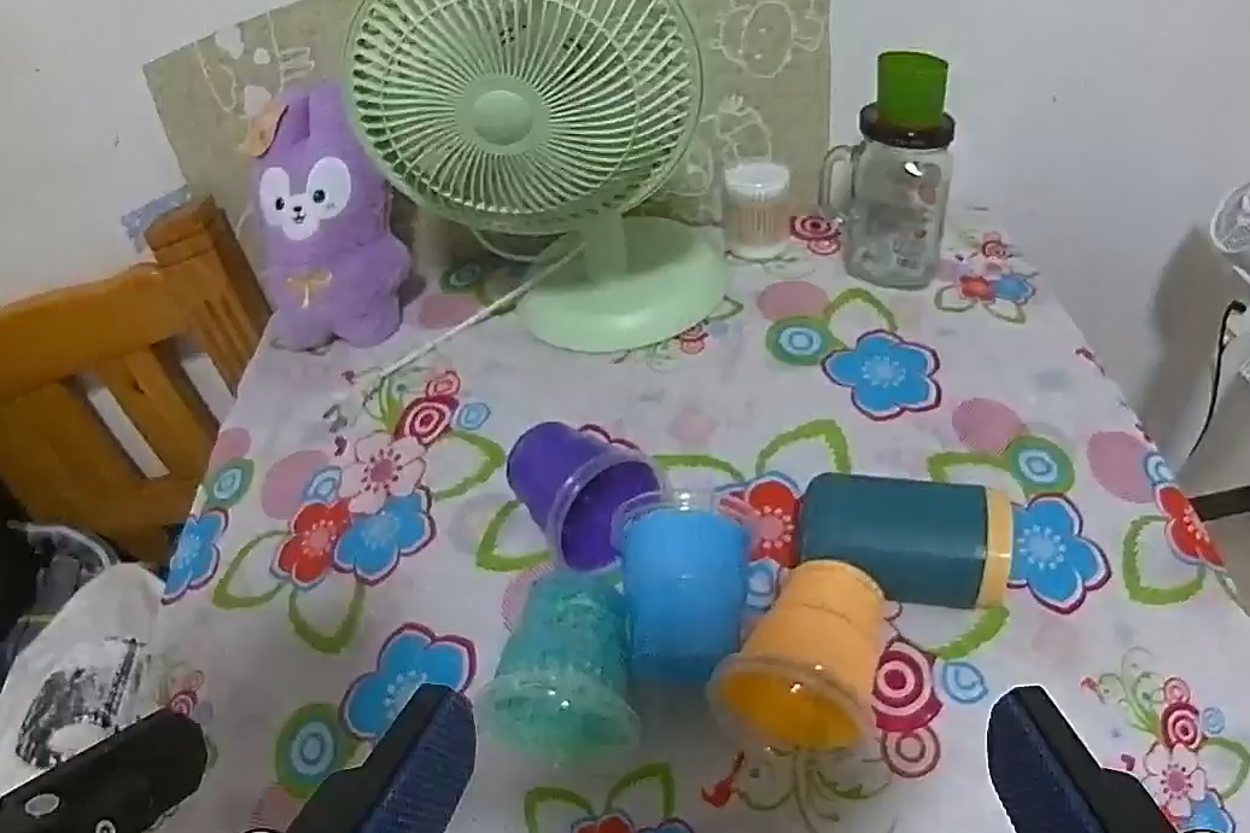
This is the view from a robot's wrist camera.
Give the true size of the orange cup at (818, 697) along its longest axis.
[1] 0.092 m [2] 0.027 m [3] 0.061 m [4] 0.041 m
1

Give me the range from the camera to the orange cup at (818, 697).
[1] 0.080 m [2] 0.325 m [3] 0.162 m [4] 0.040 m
2

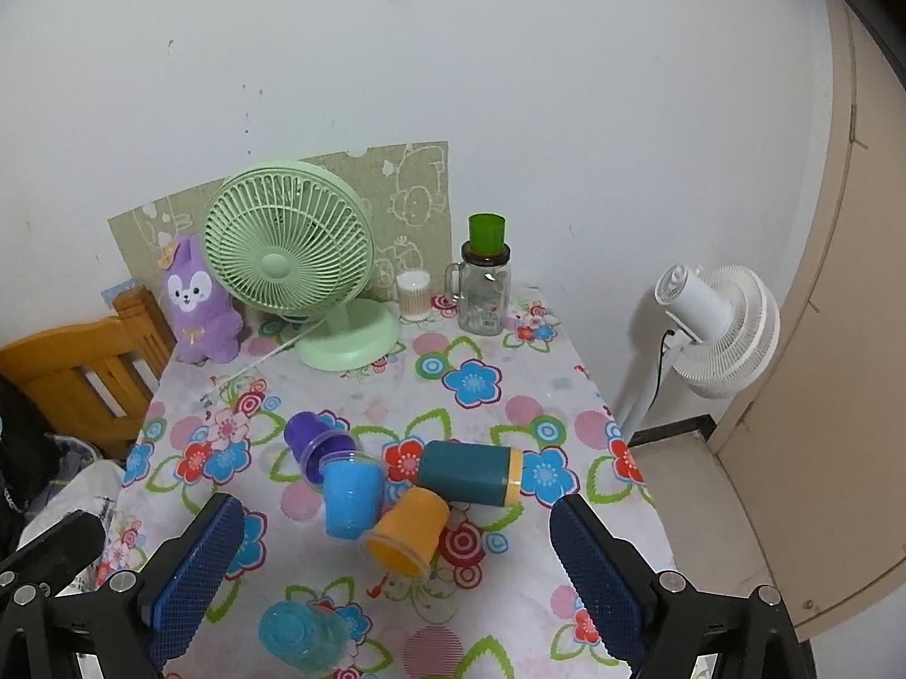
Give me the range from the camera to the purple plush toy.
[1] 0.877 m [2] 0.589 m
2

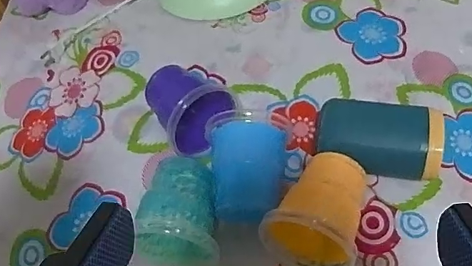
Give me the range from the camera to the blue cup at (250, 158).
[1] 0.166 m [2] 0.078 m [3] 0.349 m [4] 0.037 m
3

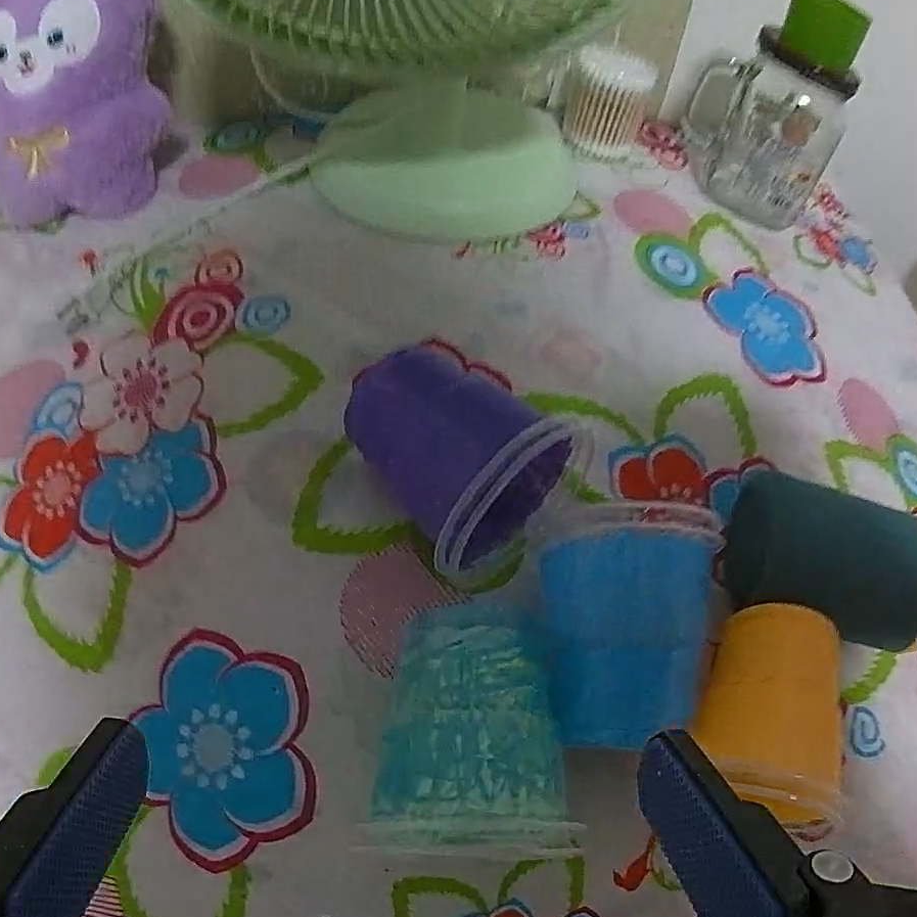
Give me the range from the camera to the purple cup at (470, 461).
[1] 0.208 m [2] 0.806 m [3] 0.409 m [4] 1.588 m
1

